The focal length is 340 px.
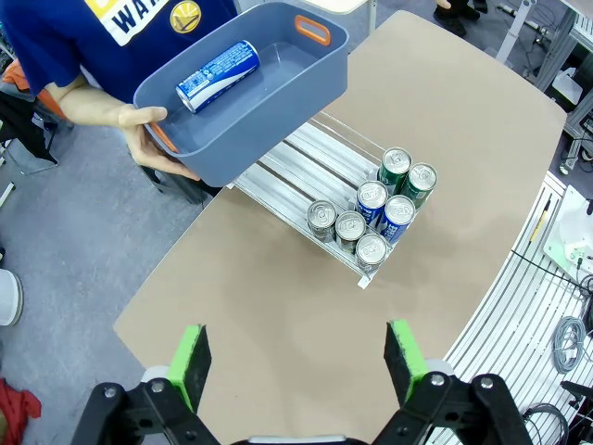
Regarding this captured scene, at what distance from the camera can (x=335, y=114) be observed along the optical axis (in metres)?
0.754

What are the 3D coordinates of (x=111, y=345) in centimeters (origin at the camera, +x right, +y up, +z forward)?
(-101.7, -65.9, 154.2)

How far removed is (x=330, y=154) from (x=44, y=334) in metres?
2.067

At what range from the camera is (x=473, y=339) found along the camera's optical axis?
2.302 ft

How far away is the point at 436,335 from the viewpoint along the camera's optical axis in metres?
0.600

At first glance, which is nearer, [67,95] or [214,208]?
[67,95]

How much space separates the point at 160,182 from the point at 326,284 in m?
1.314

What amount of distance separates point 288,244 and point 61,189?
78.63 inches

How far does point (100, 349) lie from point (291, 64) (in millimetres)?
1775

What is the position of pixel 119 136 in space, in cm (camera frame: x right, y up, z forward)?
(-116.7, 57.3, 191.0)

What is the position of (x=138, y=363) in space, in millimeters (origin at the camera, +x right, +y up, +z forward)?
(-836, -730, 1507)

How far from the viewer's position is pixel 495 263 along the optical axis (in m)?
0.621

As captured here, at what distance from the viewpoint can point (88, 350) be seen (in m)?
1.539

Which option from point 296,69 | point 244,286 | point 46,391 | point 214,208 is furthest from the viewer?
point 46,391

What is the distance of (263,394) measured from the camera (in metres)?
0.607

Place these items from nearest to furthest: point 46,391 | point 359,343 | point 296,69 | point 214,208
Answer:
1. point 296,69
2. point 359,343
3. point 214,208
4. point 46,391

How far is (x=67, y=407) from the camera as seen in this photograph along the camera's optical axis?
4.734ft

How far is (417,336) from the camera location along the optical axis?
0.604m

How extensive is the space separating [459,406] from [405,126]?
73.0 cm

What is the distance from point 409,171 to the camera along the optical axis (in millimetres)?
548

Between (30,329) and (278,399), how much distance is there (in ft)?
6.637

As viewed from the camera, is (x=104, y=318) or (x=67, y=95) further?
(x=104, y=318)

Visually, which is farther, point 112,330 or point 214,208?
point 112,330
